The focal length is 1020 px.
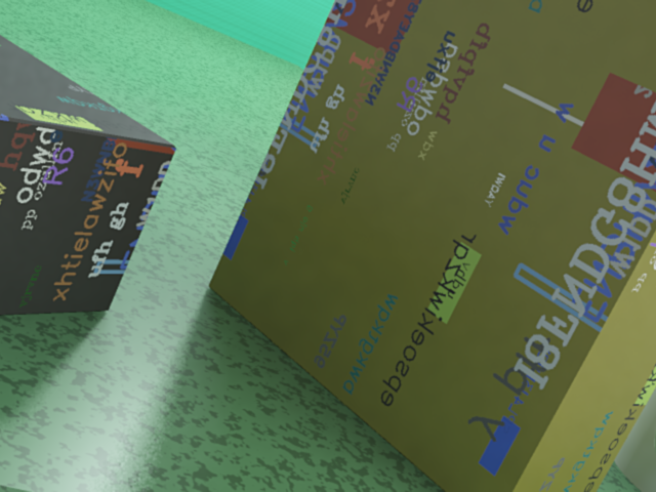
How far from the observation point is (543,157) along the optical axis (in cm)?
32.2

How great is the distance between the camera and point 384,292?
358mm

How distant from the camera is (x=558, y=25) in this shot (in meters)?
0.324

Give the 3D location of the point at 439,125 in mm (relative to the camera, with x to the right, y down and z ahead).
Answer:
(38, -42, 350)

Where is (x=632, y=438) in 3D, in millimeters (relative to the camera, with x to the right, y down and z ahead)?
(130, 82, 431)

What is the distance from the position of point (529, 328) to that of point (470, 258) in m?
0.032

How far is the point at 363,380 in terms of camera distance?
36.0 centimetres

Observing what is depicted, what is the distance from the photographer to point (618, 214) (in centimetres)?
30.3

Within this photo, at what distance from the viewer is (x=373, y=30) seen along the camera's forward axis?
0.375 m

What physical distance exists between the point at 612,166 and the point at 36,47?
1.789ft

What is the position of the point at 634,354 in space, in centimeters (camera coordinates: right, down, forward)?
(9.9, 3.5, 32.7)

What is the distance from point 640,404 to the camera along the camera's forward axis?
35.1 cm

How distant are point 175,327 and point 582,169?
0.152 meters

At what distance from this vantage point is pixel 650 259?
0.989 ft

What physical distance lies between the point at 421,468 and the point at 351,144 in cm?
12.0

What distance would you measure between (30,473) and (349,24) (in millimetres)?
213

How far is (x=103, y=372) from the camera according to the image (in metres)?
0.307

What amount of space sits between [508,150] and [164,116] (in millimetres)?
427
